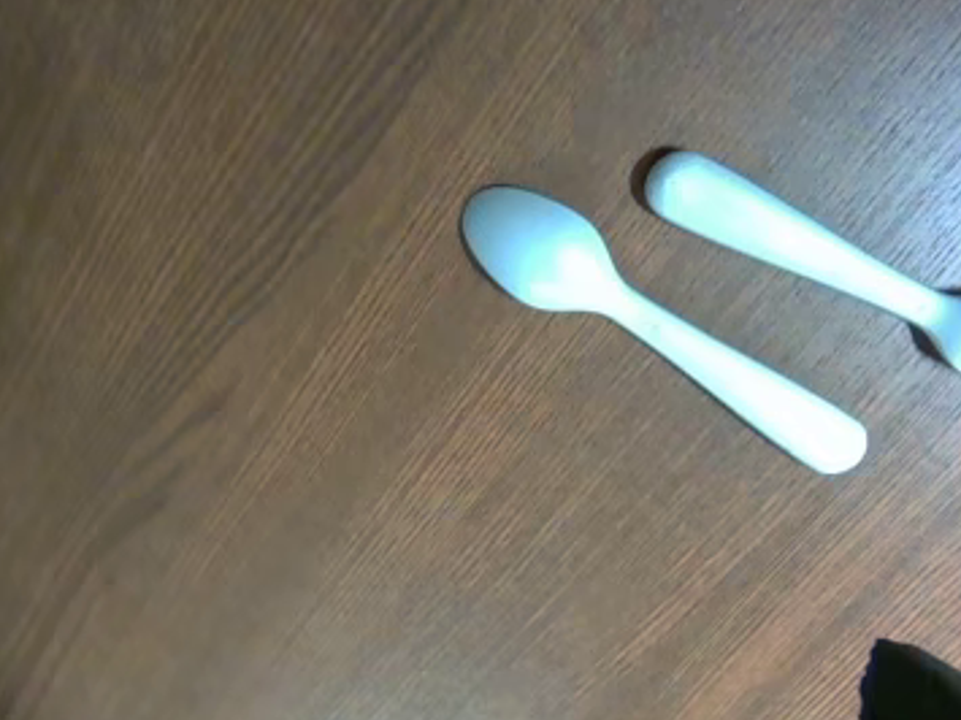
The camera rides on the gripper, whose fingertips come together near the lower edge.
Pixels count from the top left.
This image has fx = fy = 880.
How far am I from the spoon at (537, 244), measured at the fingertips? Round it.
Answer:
21 cm.
